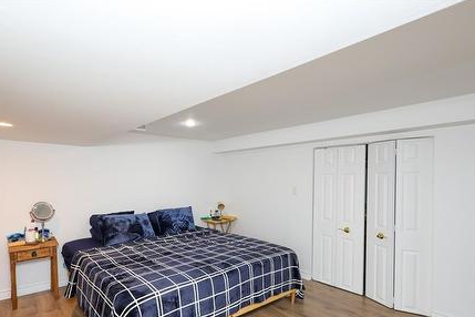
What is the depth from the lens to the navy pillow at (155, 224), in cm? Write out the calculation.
Opposite edges: (153, 211), (156, 235)
Real size across the line of sight ≈ 38.2 cm
Apparent size = √((156 - 153)² + (235 - 211)²) = 24 px
Focal length ≈ 260 px
Distance = focal length × real size / apparent size = 260 × 38.2 / 24 = 413.8 cm
